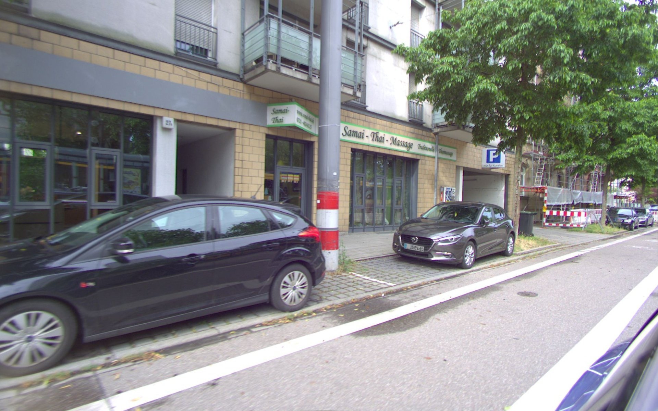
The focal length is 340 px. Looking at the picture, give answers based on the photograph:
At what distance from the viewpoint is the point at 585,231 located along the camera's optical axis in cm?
1807

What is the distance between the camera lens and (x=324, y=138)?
11.0 metres

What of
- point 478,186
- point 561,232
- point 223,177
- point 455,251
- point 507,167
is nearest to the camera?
point 455,251

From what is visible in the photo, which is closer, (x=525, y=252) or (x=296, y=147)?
(x=525, y=252)

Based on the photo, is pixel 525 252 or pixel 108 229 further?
pixel 525 252

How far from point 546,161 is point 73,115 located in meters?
26.4

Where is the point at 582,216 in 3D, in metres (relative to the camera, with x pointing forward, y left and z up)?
(20.71, -15.68, -0.85)

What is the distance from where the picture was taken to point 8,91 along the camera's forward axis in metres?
6.41

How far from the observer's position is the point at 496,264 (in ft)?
27.0

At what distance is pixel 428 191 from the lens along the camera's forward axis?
49.1 feet

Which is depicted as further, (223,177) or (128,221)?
(223,177)

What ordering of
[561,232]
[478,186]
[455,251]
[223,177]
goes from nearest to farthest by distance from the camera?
[455,251], [223,177], [561,232], [478,186]

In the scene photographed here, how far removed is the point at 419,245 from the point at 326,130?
5088 mm

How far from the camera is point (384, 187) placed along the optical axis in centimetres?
1363

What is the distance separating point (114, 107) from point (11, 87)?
1621 millimetres

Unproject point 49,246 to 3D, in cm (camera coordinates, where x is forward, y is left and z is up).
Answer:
(318, 257, -41)

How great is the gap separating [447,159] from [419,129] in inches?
100

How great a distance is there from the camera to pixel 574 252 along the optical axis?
1057cm

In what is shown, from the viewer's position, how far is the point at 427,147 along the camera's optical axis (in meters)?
14.8

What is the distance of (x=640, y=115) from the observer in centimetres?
1736

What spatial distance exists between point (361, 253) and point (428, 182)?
756 cm

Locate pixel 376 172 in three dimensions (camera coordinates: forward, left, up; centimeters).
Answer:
(1395, -211, 116)

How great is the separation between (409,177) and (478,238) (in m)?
7.47
